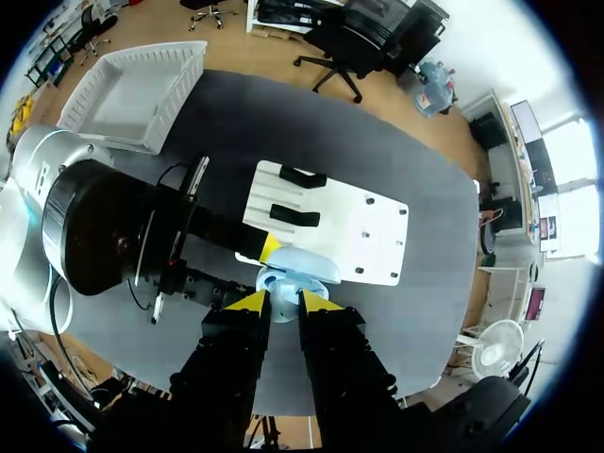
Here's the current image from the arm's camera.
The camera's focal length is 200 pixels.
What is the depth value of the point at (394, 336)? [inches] 12.7 in
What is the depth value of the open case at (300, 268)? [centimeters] 11.3 cm
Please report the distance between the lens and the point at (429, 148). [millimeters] 401 mm
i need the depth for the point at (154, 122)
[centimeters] 21.6 cm
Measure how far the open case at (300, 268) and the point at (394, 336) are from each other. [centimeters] 36.9 cm
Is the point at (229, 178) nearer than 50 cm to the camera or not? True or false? True
